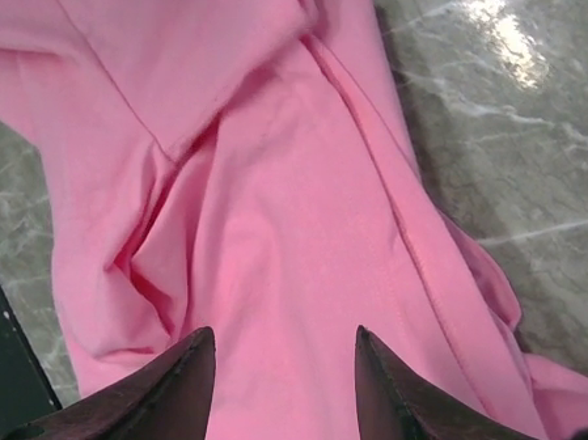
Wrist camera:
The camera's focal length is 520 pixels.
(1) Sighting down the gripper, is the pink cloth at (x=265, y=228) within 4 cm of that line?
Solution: no
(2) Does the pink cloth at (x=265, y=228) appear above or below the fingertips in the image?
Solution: above
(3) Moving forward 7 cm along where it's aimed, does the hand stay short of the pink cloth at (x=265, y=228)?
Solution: yes
